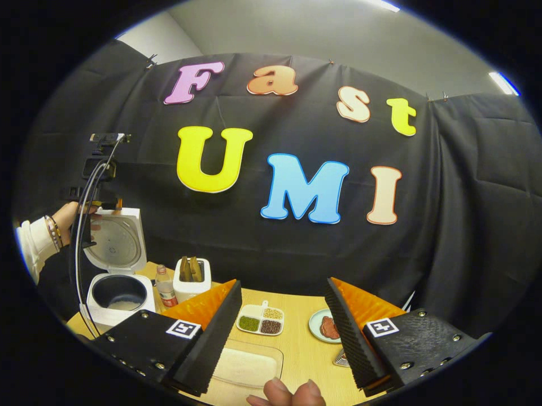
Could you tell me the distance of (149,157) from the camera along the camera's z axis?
26.16 inches

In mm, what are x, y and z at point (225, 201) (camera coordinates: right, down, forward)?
(-181, -9, 711)

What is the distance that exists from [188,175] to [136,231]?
1.231 feet

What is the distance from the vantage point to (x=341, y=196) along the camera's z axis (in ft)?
2.336

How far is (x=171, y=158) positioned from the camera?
2.201ft

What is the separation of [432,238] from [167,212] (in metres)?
1.295

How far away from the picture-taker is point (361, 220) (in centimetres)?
71.7

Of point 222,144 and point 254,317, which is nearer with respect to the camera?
point 254,317

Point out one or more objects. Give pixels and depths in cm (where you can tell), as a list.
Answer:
- white rice cooker (119,307)
- small bottle (165,286): 41.5 cm
- white chopstick holder (191,282): 45.2 cm

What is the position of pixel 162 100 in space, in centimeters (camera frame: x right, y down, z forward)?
(-54.5, -56.8, 63.5)

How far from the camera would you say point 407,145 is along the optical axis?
0.690 meters

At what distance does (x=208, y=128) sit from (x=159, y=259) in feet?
2.357

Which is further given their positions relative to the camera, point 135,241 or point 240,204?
point 240,204

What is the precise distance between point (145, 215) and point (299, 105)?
0.884m

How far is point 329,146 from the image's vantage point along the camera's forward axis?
2.284 ft

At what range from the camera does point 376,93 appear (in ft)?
2.220

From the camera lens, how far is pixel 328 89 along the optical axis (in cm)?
67.4

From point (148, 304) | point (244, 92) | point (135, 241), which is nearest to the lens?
point (148, 304)
